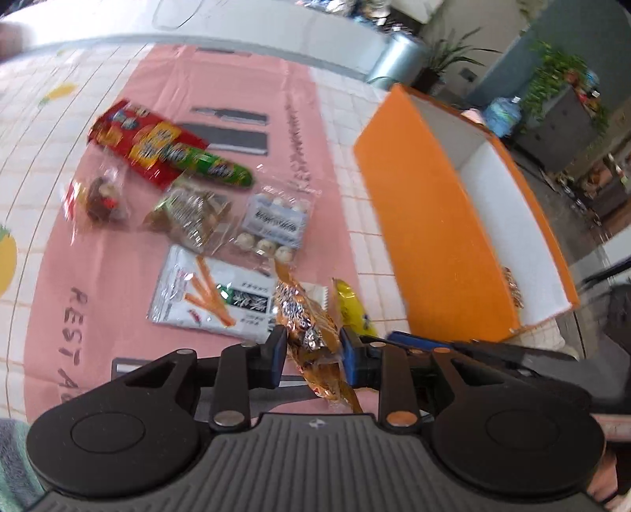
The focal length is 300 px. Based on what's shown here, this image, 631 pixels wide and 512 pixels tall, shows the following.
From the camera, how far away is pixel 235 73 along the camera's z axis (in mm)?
382

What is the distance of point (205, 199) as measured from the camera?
0.219 meters

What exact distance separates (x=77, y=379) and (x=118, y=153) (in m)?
0.197

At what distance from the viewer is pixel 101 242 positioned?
0.202 metres

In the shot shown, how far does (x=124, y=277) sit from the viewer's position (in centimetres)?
19.9

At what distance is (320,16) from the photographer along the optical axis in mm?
1212

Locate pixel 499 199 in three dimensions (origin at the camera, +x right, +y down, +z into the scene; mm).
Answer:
(288, -100, 391)

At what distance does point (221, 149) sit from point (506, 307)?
317 millimetres

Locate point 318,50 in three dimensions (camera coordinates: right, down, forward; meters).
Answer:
(0.011, -1.267, 1.416)

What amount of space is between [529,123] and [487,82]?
55.6 centimetres

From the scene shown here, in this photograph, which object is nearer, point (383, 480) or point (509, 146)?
point (383, 480)

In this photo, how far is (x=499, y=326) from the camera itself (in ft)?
0.624

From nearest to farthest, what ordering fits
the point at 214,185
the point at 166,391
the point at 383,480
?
the point at 383,480 → the point at 166,391 → the point at 214,185

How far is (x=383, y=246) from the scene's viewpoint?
1.064 feet

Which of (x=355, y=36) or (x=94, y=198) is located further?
(x=355, y=36)

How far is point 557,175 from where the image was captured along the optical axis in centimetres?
268.7

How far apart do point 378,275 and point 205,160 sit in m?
0.207

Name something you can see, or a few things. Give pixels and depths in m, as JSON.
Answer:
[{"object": "orange-foil packet", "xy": [306, 315], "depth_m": 0.138}]
